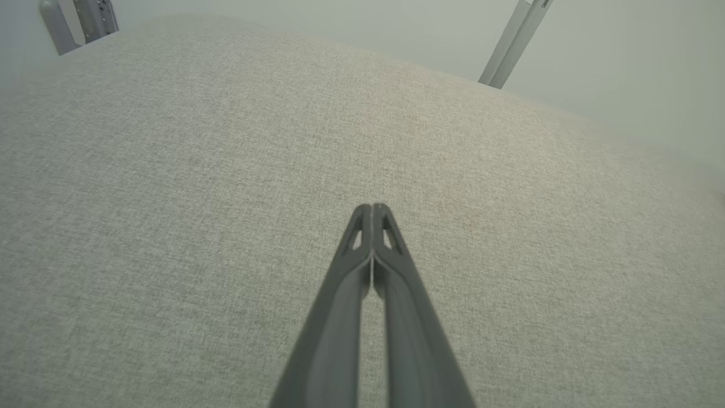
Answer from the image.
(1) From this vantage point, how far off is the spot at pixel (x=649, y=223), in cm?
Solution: 25.4 cm
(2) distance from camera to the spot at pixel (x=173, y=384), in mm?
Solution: 115 mm
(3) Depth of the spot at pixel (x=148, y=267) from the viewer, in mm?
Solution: 136 mm
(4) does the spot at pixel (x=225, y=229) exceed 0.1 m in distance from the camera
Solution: Yes
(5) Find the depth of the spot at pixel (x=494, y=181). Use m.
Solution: 0.234 m
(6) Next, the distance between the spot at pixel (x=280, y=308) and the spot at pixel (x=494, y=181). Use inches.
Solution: 7.5 in
